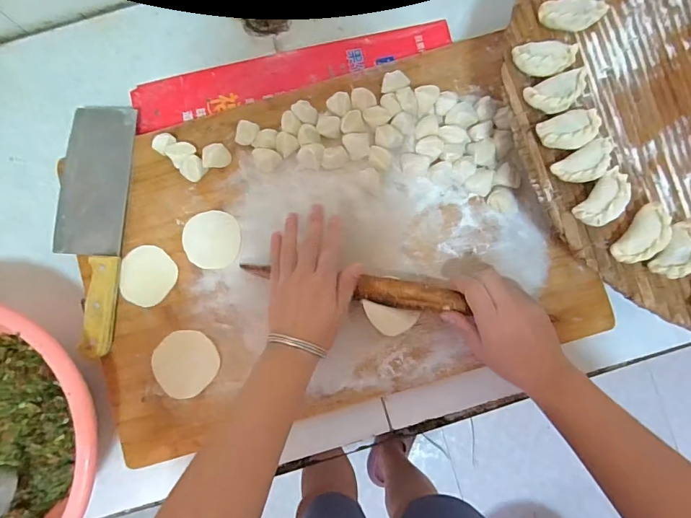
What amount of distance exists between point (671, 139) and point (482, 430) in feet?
3.250

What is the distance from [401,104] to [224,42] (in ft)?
0.806

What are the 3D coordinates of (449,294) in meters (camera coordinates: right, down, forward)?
(0.110, 0.038, 0.436)

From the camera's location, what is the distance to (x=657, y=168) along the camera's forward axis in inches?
14.82

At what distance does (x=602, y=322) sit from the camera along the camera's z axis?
0.463m

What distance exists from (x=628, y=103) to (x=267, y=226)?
38.1cm

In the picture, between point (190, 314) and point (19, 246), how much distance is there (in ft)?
0.811

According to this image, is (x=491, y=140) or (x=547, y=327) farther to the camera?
(x=491, y=140)

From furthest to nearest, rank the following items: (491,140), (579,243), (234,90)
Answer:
(234,90)
(491,140)
(579,243)

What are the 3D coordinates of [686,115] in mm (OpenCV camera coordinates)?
(313, -132, 380)

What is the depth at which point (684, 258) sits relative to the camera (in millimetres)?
348

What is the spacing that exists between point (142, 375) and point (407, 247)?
334 millimetres

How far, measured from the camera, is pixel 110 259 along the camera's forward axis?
46.3 centimetres

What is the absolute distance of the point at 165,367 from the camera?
0.465 m

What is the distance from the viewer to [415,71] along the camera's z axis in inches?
19.15

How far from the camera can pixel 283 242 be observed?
43.4cm

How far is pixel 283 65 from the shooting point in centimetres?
51.8

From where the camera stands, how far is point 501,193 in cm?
45.8

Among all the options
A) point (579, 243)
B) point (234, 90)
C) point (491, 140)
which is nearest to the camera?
point (579, 243)

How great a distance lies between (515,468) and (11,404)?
1164mm

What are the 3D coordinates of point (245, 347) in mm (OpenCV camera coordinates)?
(-113, 100, 470)

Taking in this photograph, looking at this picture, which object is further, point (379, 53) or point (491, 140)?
point (379, 53)

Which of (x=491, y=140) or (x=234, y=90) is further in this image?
(x=234, y=90)
